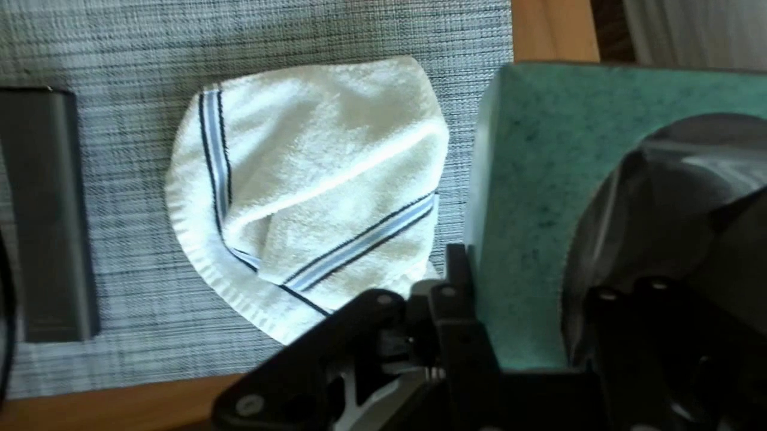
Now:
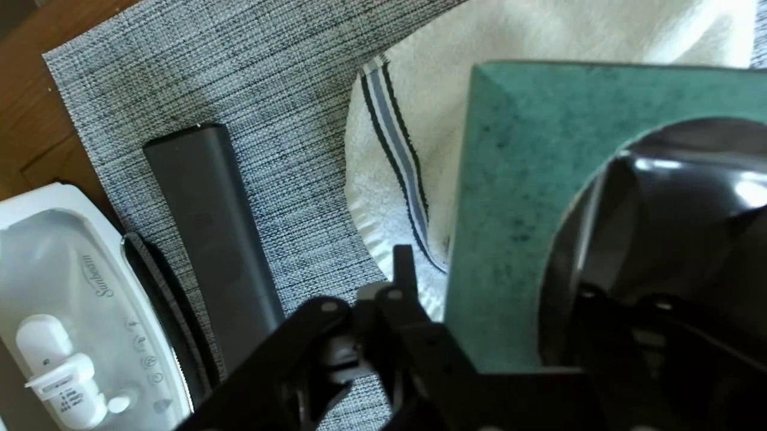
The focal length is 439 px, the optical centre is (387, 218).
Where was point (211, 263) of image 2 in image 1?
[31, 204]
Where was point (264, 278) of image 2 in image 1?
[80, 226]
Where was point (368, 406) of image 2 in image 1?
[149, 347]
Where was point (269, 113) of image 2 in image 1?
[119, 95]
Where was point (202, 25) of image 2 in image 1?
[74, 4]
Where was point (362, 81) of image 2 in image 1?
[200, 97]
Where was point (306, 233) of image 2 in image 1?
[128, 199]
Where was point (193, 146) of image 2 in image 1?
[38, 105]
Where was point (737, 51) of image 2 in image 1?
[438, 157]
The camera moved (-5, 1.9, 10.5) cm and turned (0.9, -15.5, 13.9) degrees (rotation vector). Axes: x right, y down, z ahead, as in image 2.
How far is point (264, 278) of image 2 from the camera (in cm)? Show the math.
In image 1: (80, 226)
Lens distortion: small
Without the rotation = (80, 226) rotated by (-0.9, 15.5, -13.9) degrees = (240, 282)
Parallax in x = 240 - 264 = -24 px
Pixels from centre = 240 - 387 = -147 px
Depth = (focal length · move right - pixels from centre · move ahead) / parallax = (439 · (-5) - (-147) · 10.5) / (-24) = (-2195 - (-1543.5)) / (-24) = -651.5 / (-24) = 27.1 cm
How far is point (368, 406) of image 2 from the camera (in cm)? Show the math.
In image 1: (149, 347)
Lens distortion: small
Without the rotation = (149, 347) rotated by (-0.9, 15.5, -13.9) degrees = (318, 378)
Parallax in x = 318 - 368 = -50 px
Pixels from centre = 318 - 387 = -69 px
Depth = (focal length · move right - pixels from centre · move ahead) / parallax = (439 · (-5) - (-69) · 10.5) / (-50) = (-2195 - (-724.5)) / (-50) = -1470.5 / (-50) = 29.4 cm
